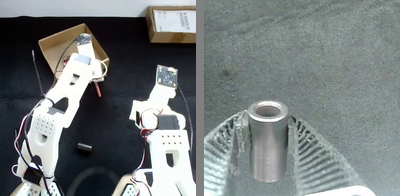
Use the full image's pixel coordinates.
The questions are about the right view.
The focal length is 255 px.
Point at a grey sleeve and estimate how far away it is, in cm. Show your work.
Position in the image: (266, 142)
Edge pixels: (268, 100), (268, 182)
Size in pixels = 182 - 100 = 82 px
Physical size ≈ 4.1 cm
Distance from the camera = focal length * physical size / size in pixels = 255 * 4.1 / 82 = 12.8 cm
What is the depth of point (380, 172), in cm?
19.5
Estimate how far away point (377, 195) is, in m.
0.194
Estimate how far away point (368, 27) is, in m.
0.203
